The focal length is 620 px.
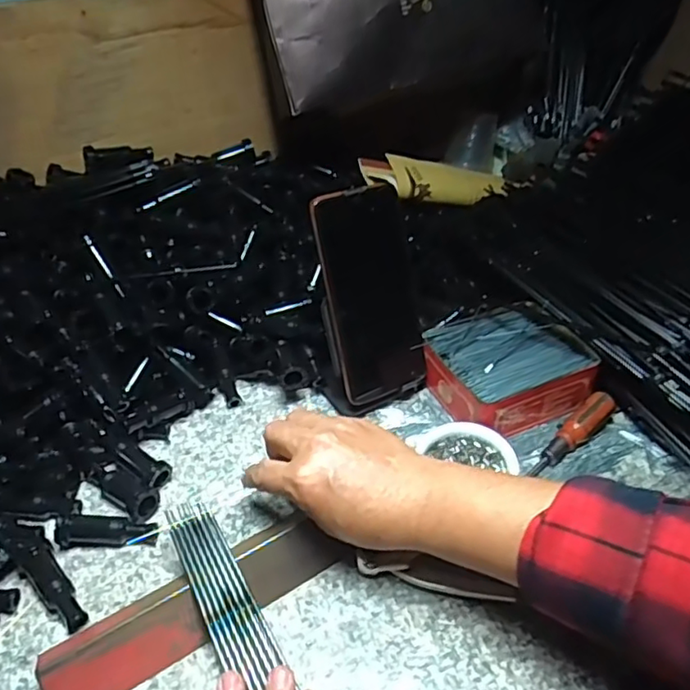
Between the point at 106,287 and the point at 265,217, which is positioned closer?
the point at 106,287

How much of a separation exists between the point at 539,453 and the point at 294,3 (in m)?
0.447

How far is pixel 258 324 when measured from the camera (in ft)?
1.776

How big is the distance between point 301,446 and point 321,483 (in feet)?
0.101

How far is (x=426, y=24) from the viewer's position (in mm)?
593

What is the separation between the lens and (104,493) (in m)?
0.463

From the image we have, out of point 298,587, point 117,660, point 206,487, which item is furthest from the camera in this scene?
point 206,487

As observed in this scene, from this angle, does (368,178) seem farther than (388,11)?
Yes

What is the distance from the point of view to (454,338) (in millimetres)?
532

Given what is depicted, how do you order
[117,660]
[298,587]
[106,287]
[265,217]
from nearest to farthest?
[117,660]
[298,587]
[106,287]
[265,217]

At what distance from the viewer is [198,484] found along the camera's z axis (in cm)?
47.2

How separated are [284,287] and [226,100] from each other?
241mm

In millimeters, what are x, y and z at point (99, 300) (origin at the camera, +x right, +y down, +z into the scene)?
(-209, -38, 526)

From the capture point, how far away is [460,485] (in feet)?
1.154

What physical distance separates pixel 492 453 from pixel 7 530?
0.349 meters

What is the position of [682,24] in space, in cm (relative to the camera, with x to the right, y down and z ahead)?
(41.9, -39.9, 76.7)

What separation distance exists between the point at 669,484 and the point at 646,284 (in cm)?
16.1

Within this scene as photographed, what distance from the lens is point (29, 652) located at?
37.6 cm

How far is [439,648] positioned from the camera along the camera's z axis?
1.223 feet

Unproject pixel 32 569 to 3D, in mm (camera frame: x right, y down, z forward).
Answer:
(-204, 147, 403)

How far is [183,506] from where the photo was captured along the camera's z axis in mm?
452

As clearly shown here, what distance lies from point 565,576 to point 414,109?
2.125 ft
